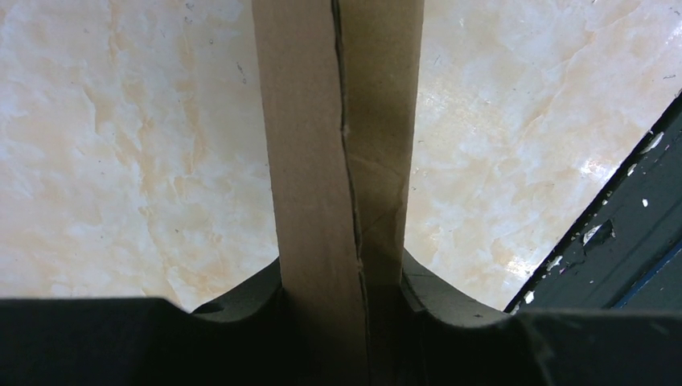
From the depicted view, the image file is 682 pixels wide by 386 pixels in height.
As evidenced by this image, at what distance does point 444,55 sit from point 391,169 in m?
0.139

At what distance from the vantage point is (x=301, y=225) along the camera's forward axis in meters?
0.079

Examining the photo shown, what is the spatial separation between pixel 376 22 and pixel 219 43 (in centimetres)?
15.7

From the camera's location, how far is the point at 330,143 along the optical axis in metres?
0.070

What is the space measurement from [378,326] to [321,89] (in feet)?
0.201

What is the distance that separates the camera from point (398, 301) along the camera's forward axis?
0.091 metres

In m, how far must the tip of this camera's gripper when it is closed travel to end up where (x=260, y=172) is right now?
0.095

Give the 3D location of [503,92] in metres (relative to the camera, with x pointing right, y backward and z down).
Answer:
(0.088, -0.194, -0.057)

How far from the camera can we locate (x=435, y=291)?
0.086m

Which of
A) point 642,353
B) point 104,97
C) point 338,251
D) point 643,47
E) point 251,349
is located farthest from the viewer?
point 104,97

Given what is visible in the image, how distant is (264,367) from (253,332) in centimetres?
1.5

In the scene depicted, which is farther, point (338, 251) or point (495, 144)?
point (495, 144)

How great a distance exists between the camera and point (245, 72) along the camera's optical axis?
0.640 feet

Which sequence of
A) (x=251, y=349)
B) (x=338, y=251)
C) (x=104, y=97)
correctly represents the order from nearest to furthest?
1. (x=251, y=349)
2. (x=338, y=251)
3. (x=104, y=97)

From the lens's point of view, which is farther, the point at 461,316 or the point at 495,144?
the point at 495,144

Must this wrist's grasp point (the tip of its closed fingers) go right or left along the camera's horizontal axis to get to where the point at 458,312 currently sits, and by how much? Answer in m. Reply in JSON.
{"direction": "right", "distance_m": 0.023}

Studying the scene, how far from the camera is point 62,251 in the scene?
0.832ft

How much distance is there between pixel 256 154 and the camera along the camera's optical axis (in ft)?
0.708

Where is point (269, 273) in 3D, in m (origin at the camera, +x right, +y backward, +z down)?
(-0.022, -0.098, 0.023)

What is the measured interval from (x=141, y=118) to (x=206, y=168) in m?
0.047

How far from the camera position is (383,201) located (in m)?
0.077

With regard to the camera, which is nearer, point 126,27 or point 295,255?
point 295,255

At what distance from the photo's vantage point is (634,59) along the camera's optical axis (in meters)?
0.184

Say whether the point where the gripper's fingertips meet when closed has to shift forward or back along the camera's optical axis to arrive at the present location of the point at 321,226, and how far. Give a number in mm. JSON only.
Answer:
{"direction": "back", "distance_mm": 70}

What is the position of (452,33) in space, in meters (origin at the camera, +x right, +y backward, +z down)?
(0.056, -0.182, -0.084)

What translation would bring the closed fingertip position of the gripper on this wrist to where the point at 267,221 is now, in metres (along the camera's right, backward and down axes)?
(-0.054, -0.086, 0.000)
